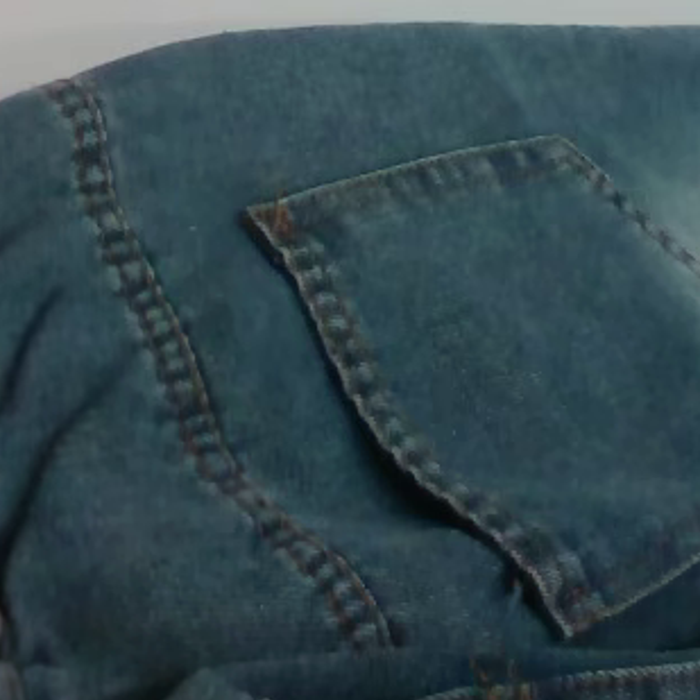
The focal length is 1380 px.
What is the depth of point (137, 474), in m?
0.272
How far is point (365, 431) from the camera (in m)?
0.310
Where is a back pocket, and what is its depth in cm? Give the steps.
Position in the image: (549, 365)
Opposite edges: (424, 160), (683, 567)
Apparent size = sqrt((683 - 424)^2 + (567 - 160)^2) = 482 px
True size ≈ 12.3 cm
Depth = focal length * true size / apparent size = 1380 * 12.3 / 482 = 35.2 cm
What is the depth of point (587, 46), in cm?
42.9
